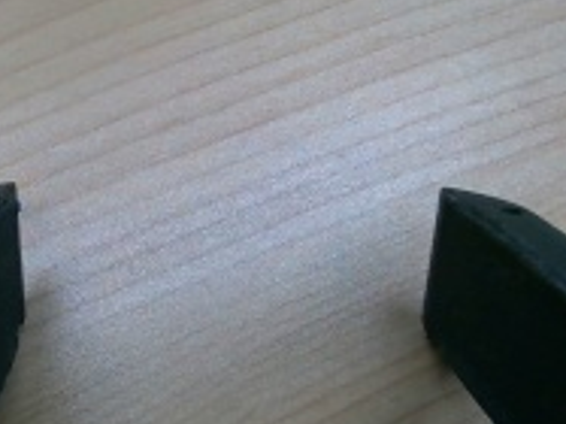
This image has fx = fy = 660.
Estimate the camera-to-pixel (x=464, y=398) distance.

About 10.8 cm.

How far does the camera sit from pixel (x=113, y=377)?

Looks like 9.9 cm.

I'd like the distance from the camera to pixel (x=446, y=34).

Estimated at 14.5 cm.

